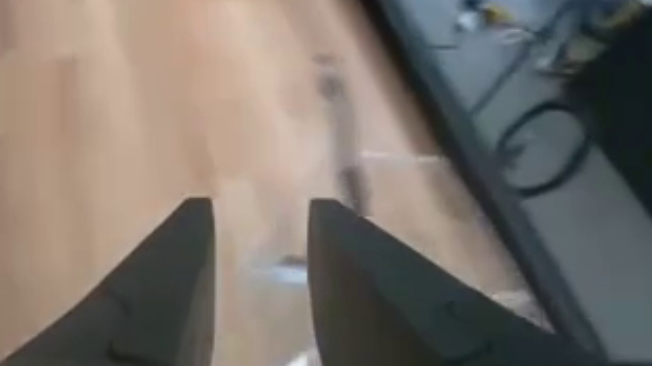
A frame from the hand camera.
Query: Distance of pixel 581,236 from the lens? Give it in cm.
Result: 200.8 cm
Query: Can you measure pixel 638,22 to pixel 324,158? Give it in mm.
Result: 2071 mm
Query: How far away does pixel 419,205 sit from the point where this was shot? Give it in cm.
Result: 38.2 cm
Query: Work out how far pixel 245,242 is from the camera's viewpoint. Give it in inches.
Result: 12.0 in
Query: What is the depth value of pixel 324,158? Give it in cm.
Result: 36.3 cm
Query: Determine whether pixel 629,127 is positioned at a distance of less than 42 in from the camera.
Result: no
